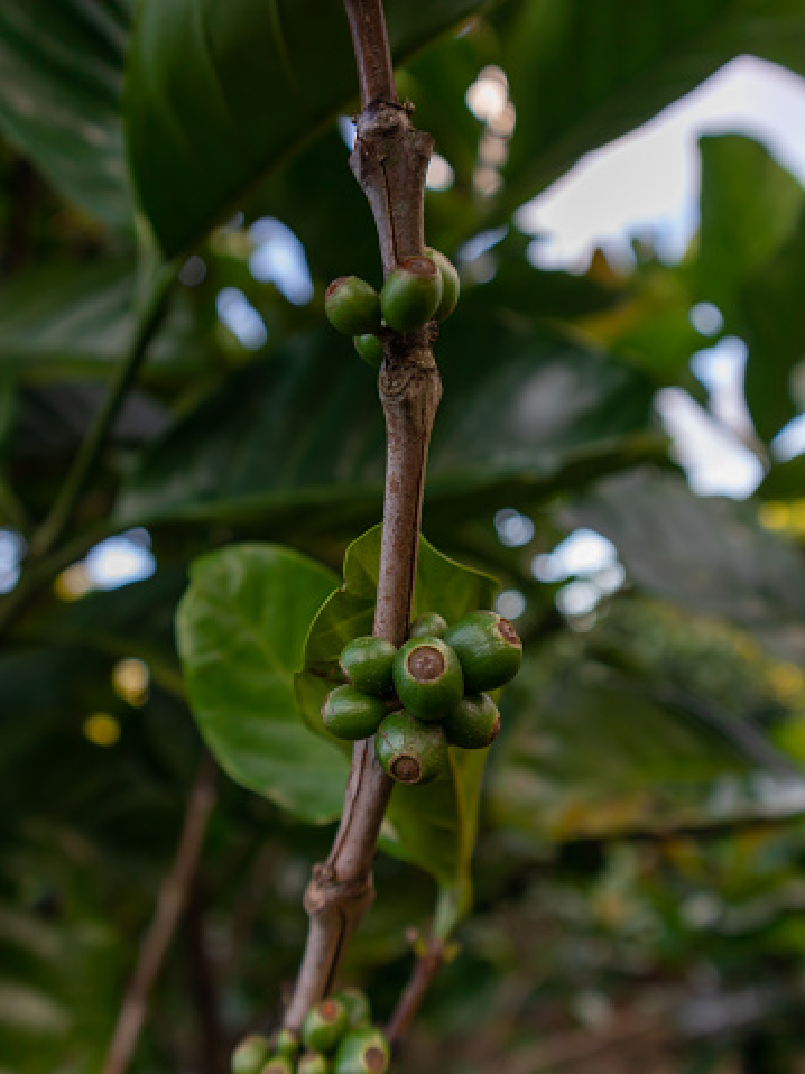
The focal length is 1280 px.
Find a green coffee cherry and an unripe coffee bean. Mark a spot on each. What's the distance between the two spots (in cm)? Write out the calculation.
Green coffee cherry: pixel (485, 649), depth: about 20.8 cm
Unripe coffee bean: pixel (429, 678), depth: about 19.9 cm
Difference in the image plane: about 1.0 cm
Depth difference = 20.8 - 19.9 = 0.9 cm
Distance = sqrt(difference in the image plane^2 + depth difference^2) = sqrt(1.0^2 + 0.9^2) = 1.3 cm
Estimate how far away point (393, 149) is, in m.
0.20
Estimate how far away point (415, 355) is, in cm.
20.5
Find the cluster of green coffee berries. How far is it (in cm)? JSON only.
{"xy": [424, 691], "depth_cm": 20.0}
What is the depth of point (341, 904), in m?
0.24
